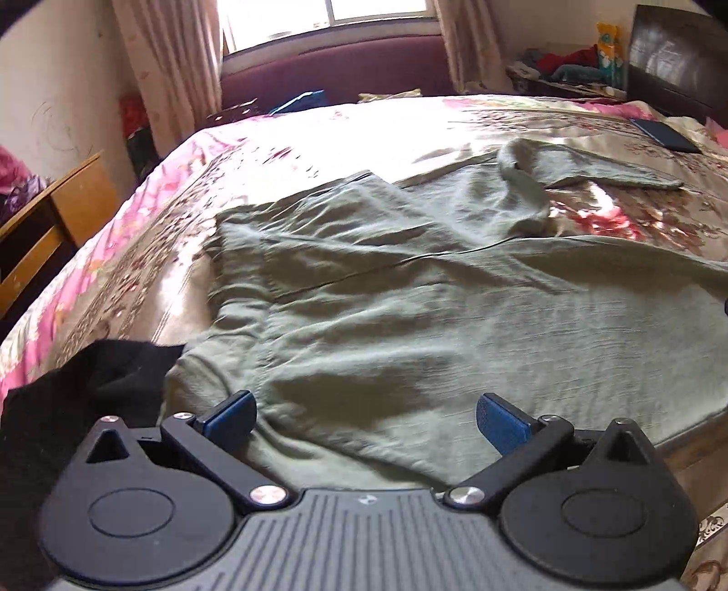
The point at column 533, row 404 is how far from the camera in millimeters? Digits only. 180
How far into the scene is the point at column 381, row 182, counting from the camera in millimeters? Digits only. 372
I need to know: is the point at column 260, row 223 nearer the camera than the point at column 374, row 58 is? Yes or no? Yes
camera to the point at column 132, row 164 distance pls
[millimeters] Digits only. 1719
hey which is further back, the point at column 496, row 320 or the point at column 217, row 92 point at column 217, row 92
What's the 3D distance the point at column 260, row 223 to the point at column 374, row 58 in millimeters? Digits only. 1920
